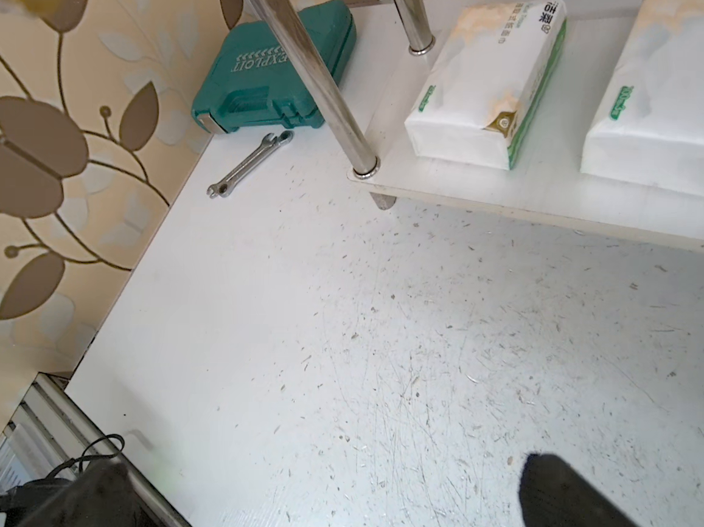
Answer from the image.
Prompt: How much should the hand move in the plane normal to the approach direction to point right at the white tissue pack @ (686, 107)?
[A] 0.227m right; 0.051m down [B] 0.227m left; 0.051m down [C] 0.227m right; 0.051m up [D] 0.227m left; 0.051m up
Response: C

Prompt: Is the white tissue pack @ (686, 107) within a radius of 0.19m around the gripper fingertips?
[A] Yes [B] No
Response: B

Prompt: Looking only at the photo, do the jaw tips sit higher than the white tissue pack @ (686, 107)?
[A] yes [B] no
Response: B

